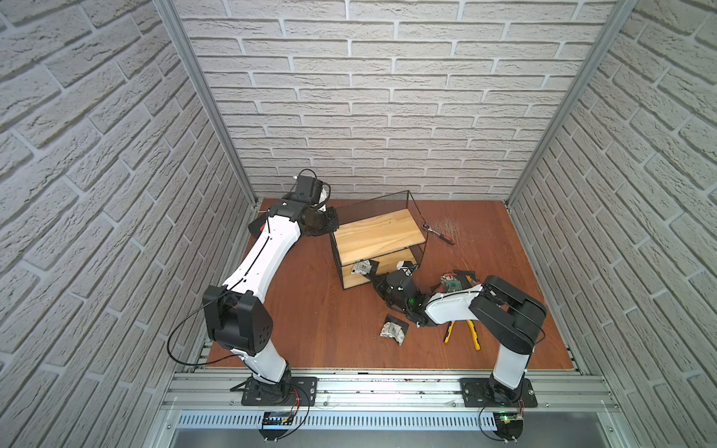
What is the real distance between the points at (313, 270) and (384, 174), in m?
0.500
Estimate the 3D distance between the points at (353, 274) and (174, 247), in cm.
54.7
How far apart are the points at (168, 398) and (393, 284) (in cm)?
69.9
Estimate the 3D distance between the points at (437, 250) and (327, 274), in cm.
44.0
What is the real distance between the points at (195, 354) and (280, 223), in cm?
63.8
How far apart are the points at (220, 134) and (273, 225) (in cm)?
63.8
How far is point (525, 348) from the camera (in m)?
0.476
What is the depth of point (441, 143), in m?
1.046
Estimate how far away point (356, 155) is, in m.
1.087
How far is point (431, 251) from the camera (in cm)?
106.2
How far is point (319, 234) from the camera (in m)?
0.759
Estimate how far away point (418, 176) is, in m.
1.166
